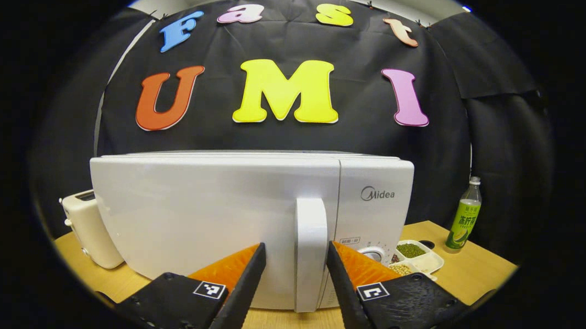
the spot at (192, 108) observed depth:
20 inches
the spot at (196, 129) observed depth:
20 inches
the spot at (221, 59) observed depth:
20 inches
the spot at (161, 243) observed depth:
5 inches
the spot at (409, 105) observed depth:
21 inches
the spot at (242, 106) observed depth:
21 inches
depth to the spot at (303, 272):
4 inches
